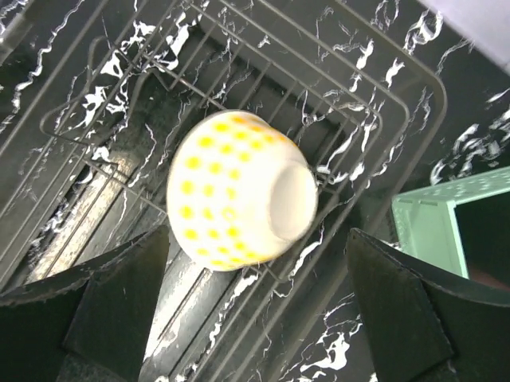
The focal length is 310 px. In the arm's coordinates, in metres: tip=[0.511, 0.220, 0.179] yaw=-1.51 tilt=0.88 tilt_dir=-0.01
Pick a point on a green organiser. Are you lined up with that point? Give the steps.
Green organiser: at (424, 211)
Spot straight below the gripper: (248, 225)
Error right in the picture ≈ 0.157 m
Error up in the picture ≈ 0.005 m
Picture right, in the arm's axes = (cos(yaw), sin(yaw)) = (cos(-1.51), sin(-1.51)) = (0.061, -0.998)
Picture up, in the arm's axes = (-sin(yaw), cos(yaw)) = (0.998, 0.061)
Move = error right × picture right + error up × picture up = 0.157 × (0.061, -0.998) + 0.005 × (0.998, 0.061) = (0.015, -0.156) m
Target = tip + move = (0.511, 0.220) + (0.015, -0.156) = (0.526, 0.064) m
Length of the move = √(0.015² + (-0.156)²) = 0.157 m
Lined up (within 0.02 m)? 0.157 ≥ 0.02, so no
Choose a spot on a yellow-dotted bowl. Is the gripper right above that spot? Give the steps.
Yellow-dotted bowl: at (241, 191)
Spot straight below the gripper: (248, 225)
Error right in the picture ≈ -0.005 m
Error up in the picture ≈ 0.022 m
Picture right, in the arm's axes = (cos(yaw), sin(yaw)) = (cos(-1.51), sin(-1.51)) = (0.061, -0.998)
Picture up, in the arm's axes = (-sin(yaw), cos(yaw)) = (0.998, 0.061)
Move = error right × picture right + error up × picture up = -0.005 × (0.061, -0.998) + 0.022 × (0.998, 0.061) = (0.022, 0.006) m
Target = tip + move = (0.511, 0.220) + (0.022, 0.006) = (0.533, 0.226) m
Length of the move = √(0.022² + 0.006²) = 0.023 m
Lined up (within 0.02 m)? 0.023 ≥ 0.02, so no
